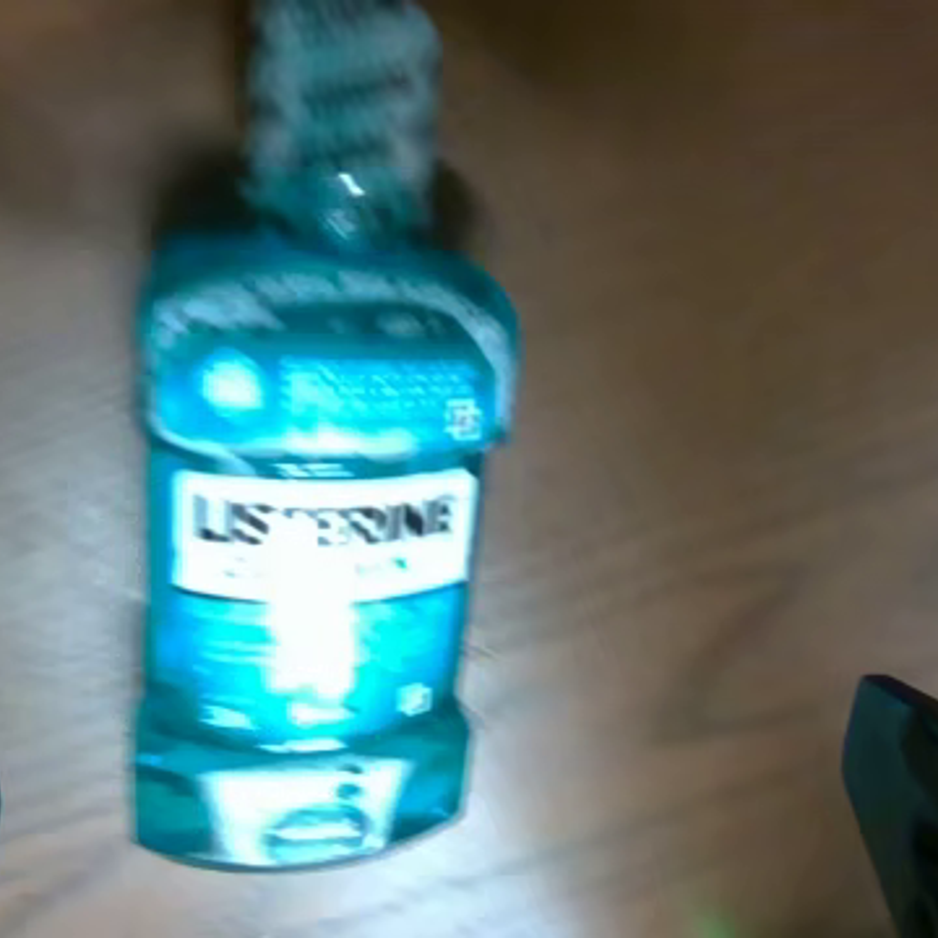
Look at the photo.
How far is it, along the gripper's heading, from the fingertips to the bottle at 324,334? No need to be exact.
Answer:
around 7 cm
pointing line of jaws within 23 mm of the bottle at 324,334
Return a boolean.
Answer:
false
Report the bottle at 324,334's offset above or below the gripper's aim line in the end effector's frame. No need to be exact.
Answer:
up by 3 cm
